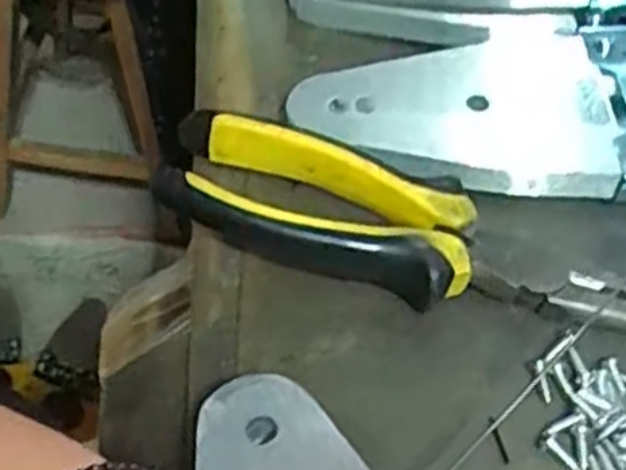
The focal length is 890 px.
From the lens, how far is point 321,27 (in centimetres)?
37.6

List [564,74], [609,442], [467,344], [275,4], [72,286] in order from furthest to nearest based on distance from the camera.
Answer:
[72,286], [275,4], [564,74], [467,344], [609,442]

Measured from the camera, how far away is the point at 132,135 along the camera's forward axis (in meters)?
1.468

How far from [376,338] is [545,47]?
0.479ft

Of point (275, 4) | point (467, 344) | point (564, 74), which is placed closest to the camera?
point (467, 344)

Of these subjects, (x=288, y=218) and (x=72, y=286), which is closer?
(x=288, y=218)

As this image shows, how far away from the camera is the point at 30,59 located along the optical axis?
126.3 cm

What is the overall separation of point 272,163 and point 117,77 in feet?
3.600

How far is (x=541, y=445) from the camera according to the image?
25.6 cm

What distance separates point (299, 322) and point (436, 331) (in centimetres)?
4.4

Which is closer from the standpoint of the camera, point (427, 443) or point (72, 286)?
point (427, 443)

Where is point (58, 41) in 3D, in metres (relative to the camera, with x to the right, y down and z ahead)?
(-0.341, -0.260, 1.213)

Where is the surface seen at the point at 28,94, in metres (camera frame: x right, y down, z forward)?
(-0.426, -0.210, 1.354)

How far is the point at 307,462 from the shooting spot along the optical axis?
23.8cm

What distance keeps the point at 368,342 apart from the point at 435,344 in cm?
2.2

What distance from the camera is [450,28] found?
0.358 m

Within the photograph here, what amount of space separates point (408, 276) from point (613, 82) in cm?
12.5

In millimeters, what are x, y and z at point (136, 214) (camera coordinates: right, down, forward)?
(-237, -27, 1207)

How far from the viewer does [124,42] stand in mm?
1153

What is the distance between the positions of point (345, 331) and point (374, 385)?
0.066ft

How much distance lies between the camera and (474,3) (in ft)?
1.168

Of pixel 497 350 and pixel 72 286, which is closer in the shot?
pixel 497 350

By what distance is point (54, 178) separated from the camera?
1.202 metres
